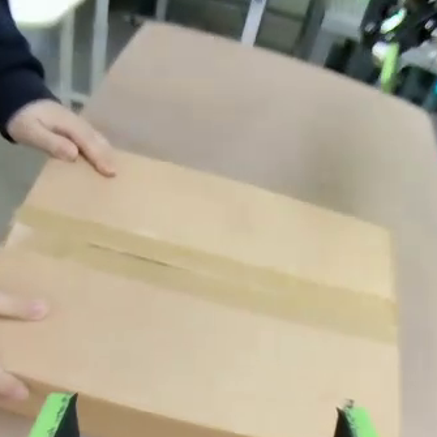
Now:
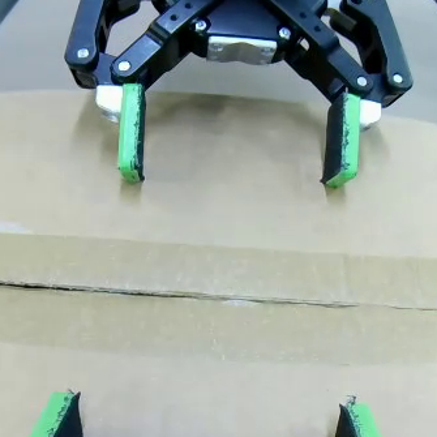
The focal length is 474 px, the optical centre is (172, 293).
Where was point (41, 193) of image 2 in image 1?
[162, 224]
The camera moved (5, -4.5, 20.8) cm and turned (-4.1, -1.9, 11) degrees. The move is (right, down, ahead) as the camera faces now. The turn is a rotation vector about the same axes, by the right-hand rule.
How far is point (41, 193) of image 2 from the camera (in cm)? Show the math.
Match in image 1: (162, 224)
Lens distortion: too large to triangulate
Estimated depth ≈ 20.6 cm
